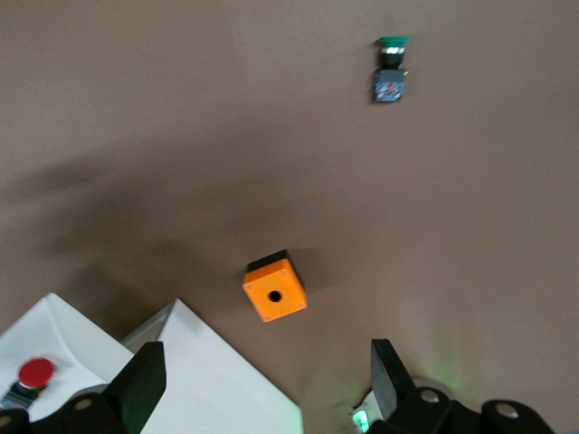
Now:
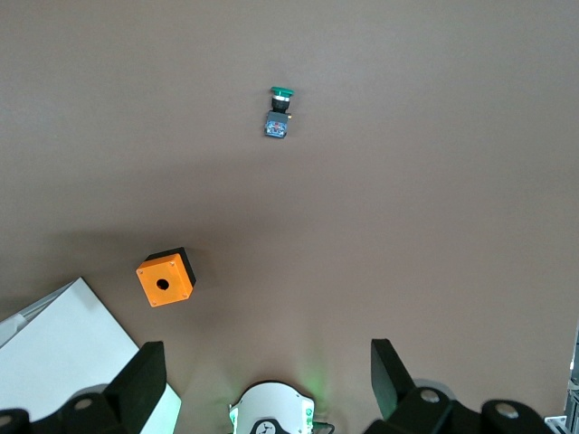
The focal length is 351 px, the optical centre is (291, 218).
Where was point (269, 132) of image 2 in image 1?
[381, 97]
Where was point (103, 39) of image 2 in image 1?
[164, 17]
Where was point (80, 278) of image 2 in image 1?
[177, 299]
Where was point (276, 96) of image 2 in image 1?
[387, 49]
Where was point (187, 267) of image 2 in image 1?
[296, 271]
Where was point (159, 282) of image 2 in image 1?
[271, 295]
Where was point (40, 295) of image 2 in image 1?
[138, 321]
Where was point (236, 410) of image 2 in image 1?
[362, 412]
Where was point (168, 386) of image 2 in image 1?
[282, 395]
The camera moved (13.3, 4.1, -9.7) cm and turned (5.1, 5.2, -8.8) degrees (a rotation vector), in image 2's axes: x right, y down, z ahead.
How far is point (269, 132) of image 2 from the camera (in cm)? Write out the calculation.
In image 1: (381, 97)
Lens distortion: small
Corrected for the turn = (381, 97) rotated by (-5.1, -5.2, 8.8) degrees = (360, 145)
Disparity in x = 360 - 269 = 91 px
Pixels from centre = 360 - 291 = 69 px
Depth = (focal length · move right - pixels from centre · move ahead) / disparity = (351 · 13.3 - 69 · (-9.7)) / 91 = (4668.3 - (-669.3)) / 91 = 5337.6 / 91 = 58.7 cm
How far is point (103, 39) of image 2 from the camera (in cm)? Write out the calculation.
In image 1: (164, 17)
Lens distortion: small
Corrected for the turn = (164, 17) rotated by (-5.1, -5.2, 8.8) degrees = (164, 32)
Disparity in x = 164 - 103 = 61 px
Pixels from centre = 164 - 291 = -127 px
Depth = (focal length · move right - pixels from centre · move ahead) / disparity = (351 · 13.3 - (-127) · (-9.7)) / 61 = (4668.3 - 1231.9) / 61 = 3436.4 / 61 = 56.3 cm
